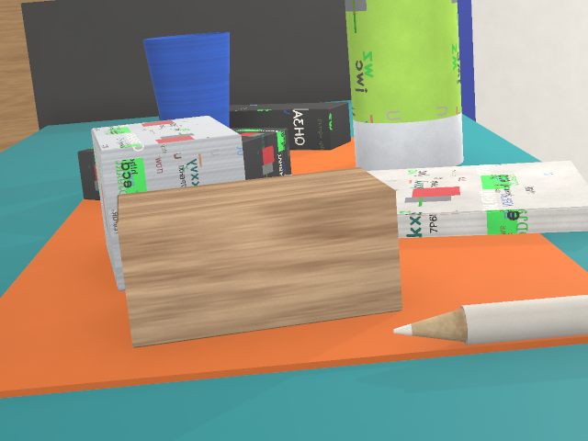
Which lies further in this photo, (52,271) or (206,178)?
(52,271)

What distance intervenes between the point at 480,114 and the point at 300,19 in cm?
241.4

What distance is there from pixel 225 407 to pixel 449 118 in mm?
440

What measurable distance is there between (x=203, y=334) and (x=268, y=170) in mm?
342

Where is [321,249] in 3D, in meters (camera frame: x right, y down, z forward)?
(0.012, 0.013, 0.408)

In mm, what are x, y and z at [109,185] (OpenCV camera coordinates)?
(-93, -18, 473)

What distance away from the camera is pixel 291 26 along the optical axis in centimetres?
125.6

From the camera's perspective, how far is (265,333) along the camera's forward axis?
0.41 meters

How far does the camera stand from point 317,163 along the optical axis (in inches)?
31.81

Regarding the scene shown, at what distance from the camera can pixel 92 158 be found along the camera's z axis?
2.357ft

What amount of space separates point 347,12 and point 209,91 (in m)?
0.17

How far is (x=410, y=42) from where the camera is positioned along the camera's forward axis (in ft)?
2.32

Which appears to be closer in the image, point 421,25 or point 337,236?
point 337,236

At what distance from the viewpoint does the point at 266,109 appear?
0.89m

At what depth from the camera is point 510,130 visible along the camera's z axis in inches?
136.47

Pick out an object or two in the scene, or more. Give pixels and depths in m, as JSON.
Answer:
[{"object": "cup", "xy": [190, 75], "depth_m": 0.829}]

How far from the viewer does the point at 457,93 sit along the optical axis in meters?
0.74
